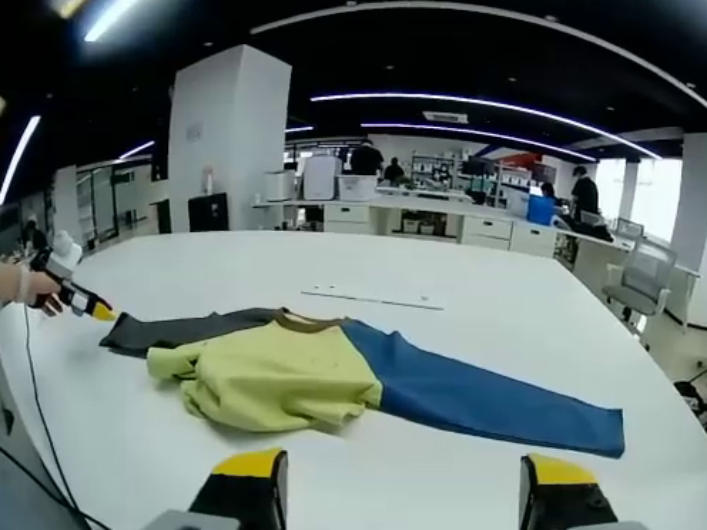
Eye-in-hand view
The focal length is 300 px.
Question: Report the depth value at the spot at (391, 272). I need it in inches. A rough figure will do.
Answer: Approximately 29 inches

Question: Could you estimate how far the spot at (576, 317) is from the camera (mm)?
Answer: Approximately 512 millimeters

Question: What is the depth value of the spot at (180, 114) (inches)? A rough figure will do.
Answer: Approximately 101 inches

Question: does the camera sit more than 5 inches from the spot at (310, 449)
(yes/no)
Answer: Yes

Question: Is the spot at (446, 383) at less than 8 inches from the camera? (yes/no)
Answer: No

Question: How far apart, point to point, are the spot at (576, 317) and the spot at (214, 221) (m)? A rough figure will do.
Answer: Approximately 2.75 meters

